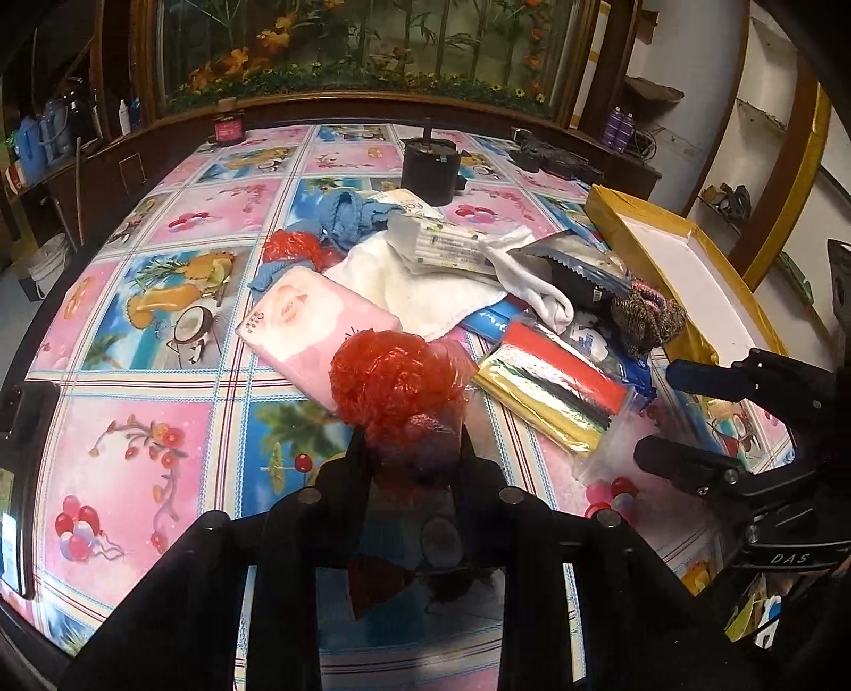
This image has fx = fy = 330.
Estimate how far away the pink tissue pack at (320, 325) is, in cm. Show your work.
Real size ≈ 5.4 cm
Edges: (281, 374), (350, 290)
Size in the image = √((350 - 281)² + (374 - 290)²) = 109 px
Distance = focal length × real size / size in the image = 330 × 5.4 / 109 = 16.3 cm
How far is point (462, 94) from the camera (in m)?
1.032
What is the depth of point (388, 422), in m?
0.102
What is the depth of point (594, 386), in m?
0.157
